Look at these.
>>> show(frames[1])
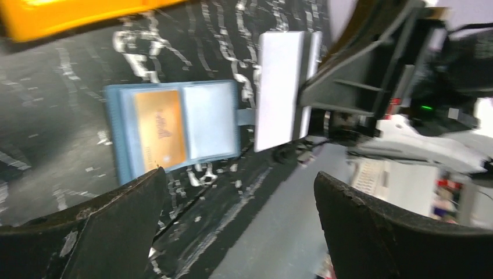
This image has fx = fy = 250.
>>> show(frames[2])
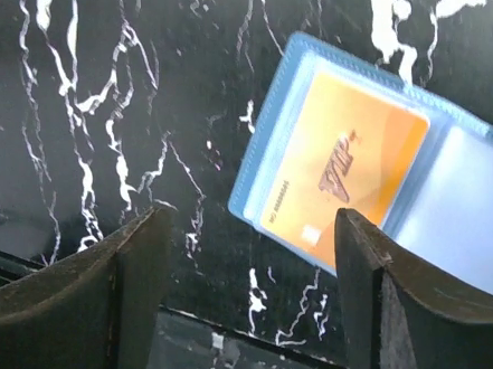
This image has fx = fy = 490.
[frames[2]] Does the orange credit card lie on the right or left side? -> right
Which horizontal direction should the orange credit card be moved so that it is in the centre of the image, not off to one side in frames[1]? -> right
